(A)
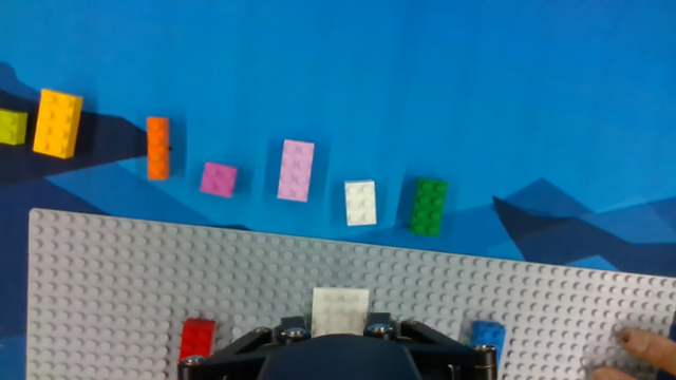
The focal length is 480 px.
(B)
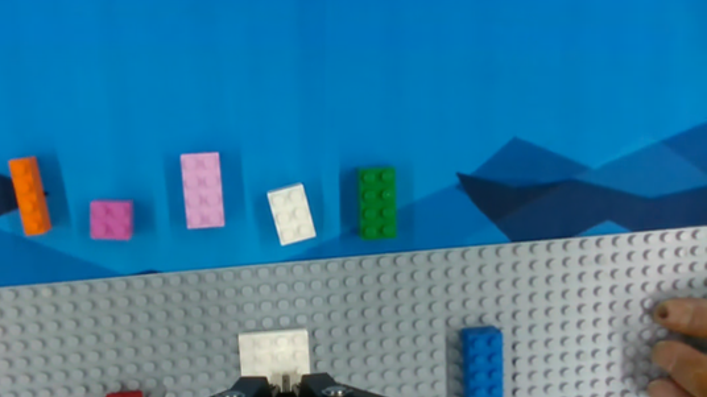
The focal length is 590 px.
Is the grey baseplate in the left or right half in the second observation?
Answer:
left
